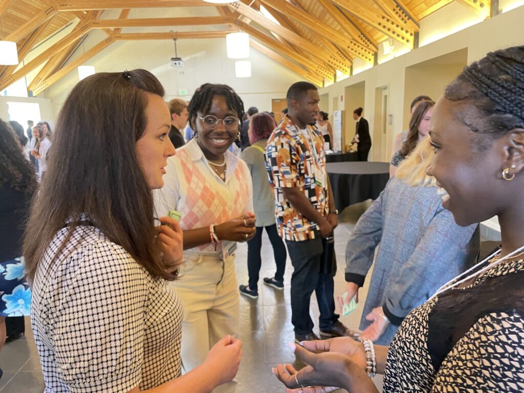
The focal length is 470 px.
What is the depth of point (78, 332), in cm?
127.8
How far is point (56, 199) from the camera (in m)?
1.40
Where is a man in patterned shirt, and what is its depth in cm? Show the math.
Position in the image: (305, 210)
Edges: (295, 84), (315, 337)
Size in pixels = √((315 - 295)² + (337 - 84)²) = 254 px
True size ≈ 153.9 cm
Depth = focal length · true size / size in pixels = 470 · 153.9 / 254 = 284.8 cm
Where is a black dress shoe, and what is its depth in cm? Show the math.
Position in the image: (339, 331)
Edges: (320, 331), (359, 333)
Size in pixels = √((359 - 320)² + (333 - 331)²) = 39 px
True size ≈ 26.8 cm
Depth = focal length · true size / size in pixels = 470 · 26.8 / 39 = 323.0 cm
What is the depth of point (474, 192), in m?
1.29
